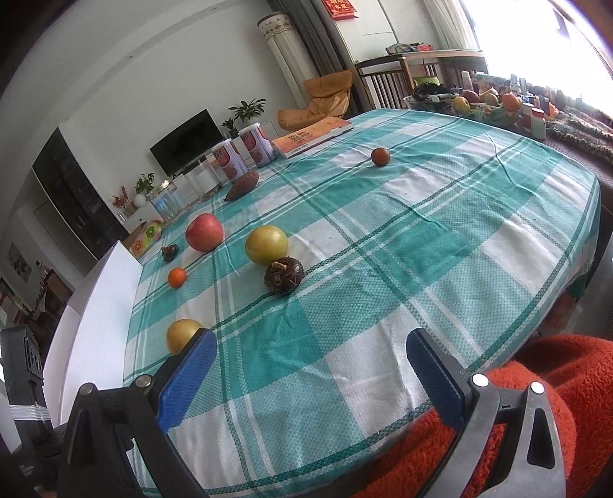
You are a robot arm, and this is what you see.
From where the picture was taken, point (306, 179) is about 0.42 metres away.
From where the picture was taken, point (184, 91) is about 2.01 metres away.
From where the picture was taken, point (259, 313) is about 0.24 metres away.
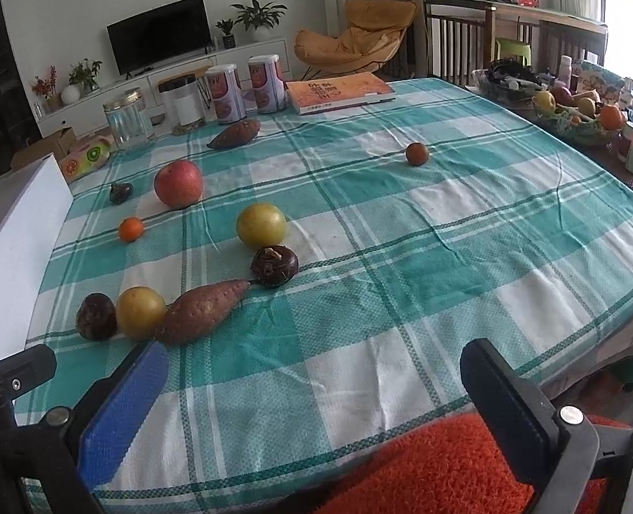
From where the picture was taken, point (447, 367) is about 0.23 metres away.
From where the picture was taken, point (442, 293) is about 0.29 metres away.
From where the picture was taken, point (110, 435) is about 0.07 metres away.
